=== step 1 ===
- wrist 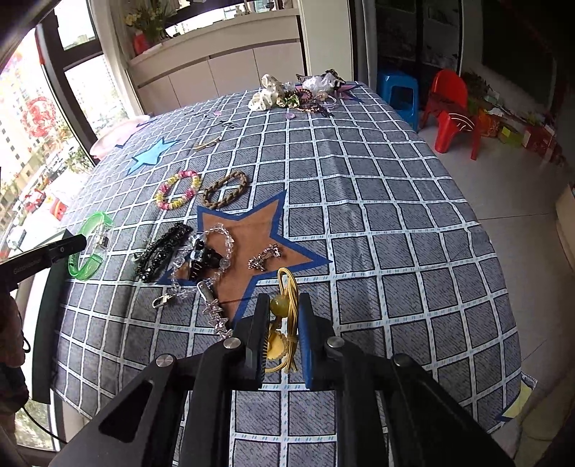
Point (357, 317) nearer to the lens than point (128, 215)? yes
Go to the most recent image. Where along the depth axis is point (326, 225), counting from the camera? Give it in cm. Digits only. 20.6
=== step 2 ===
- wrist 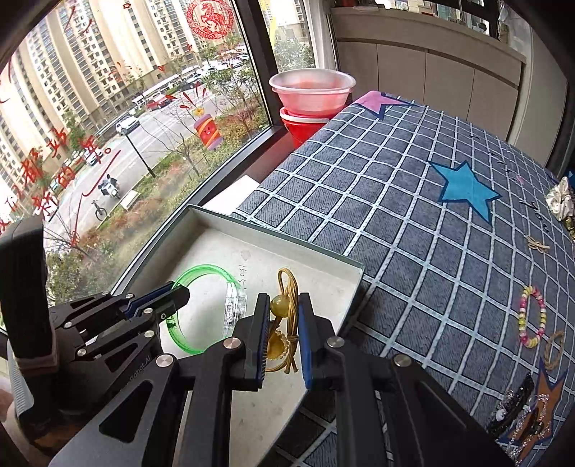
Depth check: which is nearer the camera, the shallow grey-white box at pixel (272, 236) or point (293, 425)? point (293, 425)
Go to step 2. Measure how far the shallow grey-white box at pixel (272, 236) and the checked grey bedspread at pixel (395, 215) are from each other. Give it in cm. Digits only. 13.7
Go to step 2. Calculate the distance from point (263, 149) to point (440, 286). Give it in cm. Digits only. 107.6
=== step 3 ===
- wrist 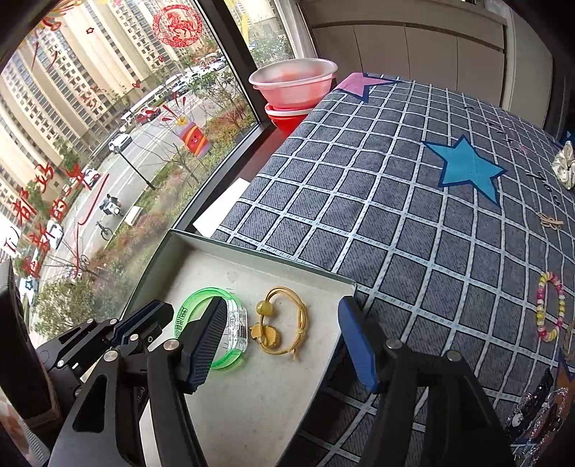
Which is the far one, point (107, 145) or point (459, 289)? point (107, 145)
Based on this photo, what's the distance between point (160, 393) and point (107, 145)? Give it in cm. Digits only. 82.4
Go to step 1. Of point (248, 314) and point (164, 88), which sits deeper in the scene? point (164, 88)
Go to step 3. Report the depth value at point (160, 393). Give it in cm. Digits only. 4.9
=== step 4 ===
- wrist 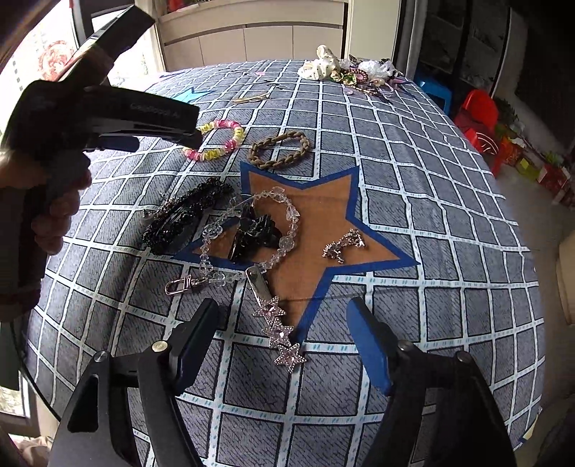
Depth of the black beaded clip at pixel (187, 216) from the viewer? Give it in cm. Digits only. 14.7
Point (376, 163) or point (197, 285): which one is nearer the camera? point (197, 285)
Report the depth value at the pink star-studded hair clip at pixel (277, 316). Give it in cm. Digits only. 11.3
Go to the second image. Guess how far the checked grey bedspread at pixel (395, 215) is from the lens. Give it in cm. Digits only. 22.0
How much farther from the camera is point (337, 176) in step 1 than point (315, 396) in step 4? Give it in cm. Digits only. 14.5
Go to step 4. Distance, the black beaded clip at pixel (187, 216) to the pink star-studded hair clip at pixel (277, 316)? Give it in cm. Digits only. 9.4
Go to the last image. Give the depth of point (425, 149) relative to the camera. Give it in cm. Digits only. 20.7
